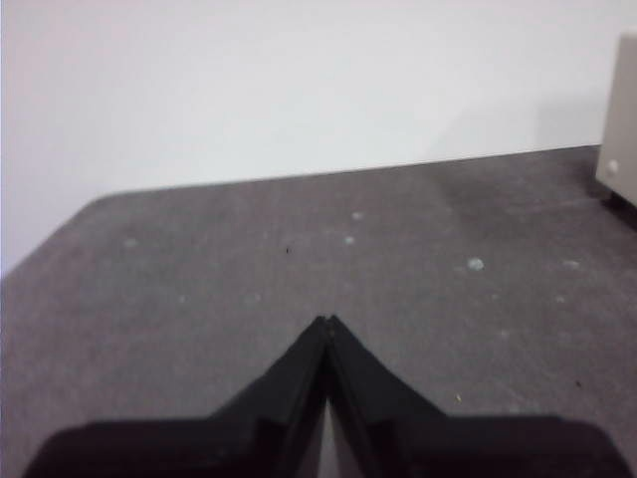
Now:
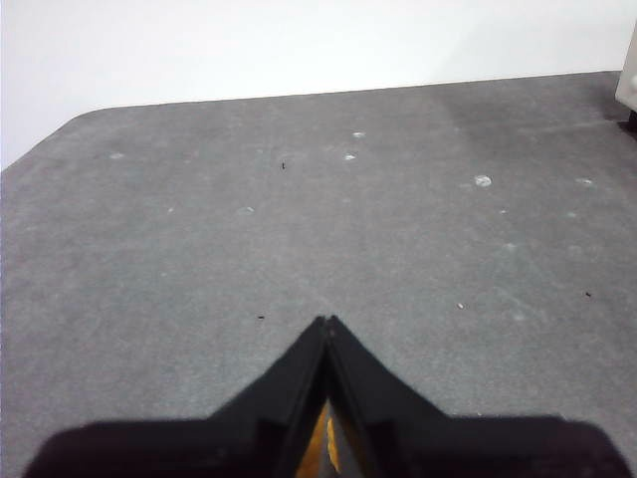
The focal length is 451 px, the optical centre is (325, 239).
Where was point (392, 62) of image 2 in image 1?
[387, 144]
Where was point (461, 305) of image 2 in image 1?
[459, 397]
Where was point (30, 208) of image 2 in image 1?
[49, 299]
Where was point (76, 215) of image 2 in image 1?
[92, 306]
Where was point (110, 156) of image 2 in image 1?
[125, 243]
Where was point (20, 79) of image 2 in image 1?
[39, 168]
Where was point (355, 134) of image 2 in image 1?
[355, 216]
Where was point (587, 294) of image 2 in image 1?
[578, 384]
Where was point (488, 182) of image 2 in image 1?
[480, 265]
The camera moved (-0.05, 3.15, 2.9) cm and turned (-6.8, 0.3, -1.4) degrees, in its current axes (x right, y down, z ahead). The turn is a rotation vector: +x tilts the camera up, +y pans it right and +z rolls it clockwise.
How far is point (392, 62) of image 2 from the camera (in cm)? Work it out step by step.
Same point in image 1: (387, 144)
Lens distortion: small
With the camera's turn undone = (387, 144) rotated by (6.8, -0.3, 1.4) degrees = (390, 88)
Parallax in y = 88 - 62 = 26 px
Pixels from centre = 88 - 239 = -151 px
Depth = (focal length * move down - pixels from centre * move ahead) / parallax = (451 * 3.15 - (-151) * 2.9) / 26 = (1420.65 - (-437.9)) / 26 = 1858.55 / 26 = 71.5 cm
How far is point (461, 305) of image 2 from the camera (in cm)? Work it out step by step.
Same point in image 1: (459, 397)
Lens distortion: small
With the camera's turn undone = (459, 397) rotated by (6.8, -0.3, 1.4) degrees = (449, 342)
Parallax in y = 342 - 305 = 37 px
Pixels from centre = 342 - 239 = 103 px
Depth = (focal length * move down - pixels from centre * move ahead) / parallax = (451 * 3.15 - 103 * 2.9) / 37 = (1420.65 - 298.7) / 37 = 1121.95 / 37 = 30.3 cm
